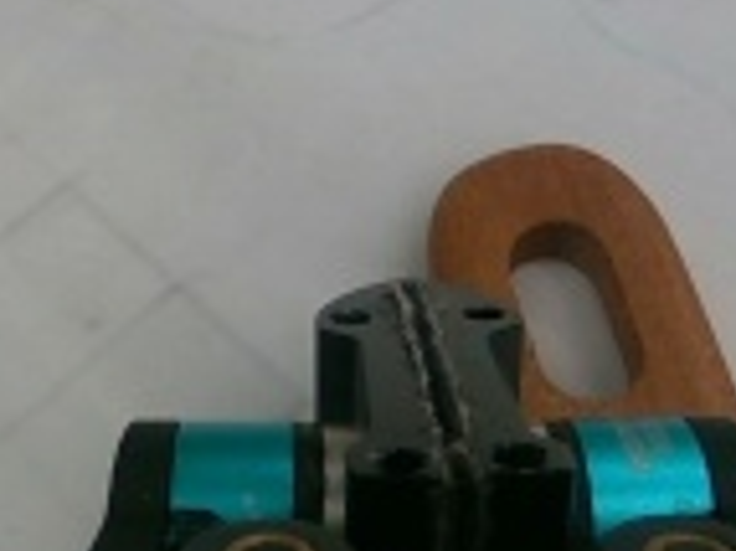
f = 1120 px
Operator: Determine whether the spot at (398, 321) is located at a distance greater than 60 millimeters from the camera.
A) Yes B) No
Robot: A)
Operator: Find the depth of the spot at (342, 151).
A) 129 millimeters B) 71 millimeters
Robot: A)
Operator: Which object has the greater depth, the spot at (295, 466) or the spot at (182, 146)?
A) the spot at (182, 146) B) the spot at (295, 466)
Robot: A)
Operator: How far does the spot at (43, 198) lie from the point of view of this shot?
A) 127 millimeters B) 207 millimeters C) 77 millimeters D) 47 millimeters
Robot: A)
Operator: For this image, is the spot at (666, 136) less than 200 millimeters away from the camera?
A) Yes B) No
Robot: A)
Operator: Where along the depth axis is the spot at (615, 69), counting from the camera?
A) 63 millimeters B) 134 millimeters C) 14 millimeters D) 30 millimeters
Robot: B)
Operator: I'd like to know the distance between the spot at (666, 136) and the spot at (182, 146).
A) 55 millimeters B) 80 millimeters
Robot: A)
